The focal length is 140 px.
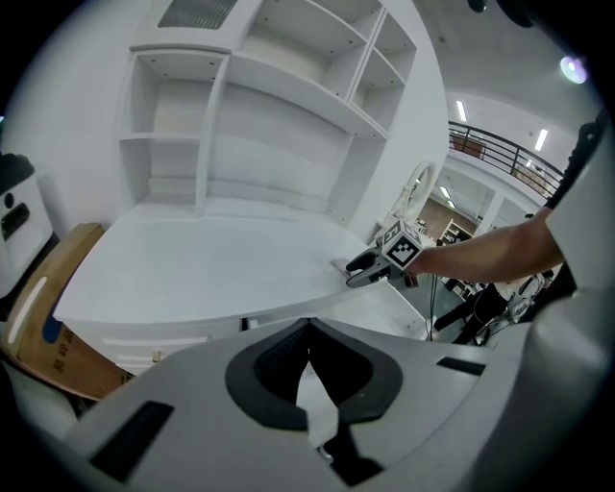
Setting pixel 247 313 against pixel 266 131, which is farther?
pixel 266 131

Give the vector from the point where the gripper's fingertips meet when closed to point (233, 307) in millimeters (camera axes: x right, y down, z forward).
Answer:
(-137, 52, 121)

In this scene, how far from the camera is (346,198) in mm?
800

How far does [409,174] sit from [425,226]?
15.566ft

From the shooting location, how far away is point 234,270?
0.302m

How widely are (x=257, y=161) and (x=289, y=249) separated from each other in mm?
474

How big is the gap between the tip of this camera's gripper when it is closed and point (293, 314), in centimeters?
32.4

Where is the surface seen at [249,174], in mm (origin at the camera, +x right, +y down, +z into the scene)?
(-270, -348, 624)

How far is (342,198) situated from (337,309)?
24.58 inches

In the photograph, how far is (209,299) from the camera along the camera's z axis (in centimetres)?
22.5

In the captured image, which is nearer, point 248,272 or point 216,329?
point 216,329

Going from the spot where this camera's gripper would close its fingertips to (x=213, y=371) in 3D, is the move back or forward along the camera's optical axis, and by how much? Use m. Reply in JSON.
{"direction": "back", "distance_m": 0.067}

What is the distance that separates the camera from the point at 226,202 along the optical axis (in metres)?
0.572

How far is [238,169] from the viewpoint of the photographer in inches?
23.16

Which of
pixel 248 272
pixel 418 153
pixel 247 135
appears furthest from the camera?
pixel 418 153

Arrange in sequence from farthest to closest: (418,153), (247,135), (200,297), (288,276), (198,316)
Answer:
(418,153) > (247,135) > (288,276) > (200,297) > (198,316)

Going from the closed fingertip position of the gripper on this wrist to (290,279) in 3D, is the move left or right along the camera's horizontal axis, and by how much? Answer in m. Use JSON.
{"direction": "left", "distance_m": 0.045}

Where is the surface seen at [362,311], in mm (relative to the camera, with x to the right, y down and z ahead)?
(209, 239, 495)

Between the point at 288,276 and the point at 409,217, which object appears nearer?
the point at 288,276

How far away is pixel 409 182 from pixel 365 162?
3.201ft

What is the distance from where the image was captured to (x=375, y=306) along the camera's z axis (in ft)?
1.772

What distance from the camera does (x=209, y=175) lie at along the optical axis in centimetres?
54.1

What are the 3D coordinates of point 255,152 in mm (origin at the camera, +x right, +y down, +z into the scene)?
(-233, -435, 575)

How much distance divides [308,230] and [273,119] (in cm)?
53.0

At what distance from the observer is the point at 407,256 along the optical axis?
0.266m

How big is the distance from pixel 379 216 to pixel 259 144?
48.53 inches

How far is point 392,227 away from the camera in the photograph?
1.028 feet
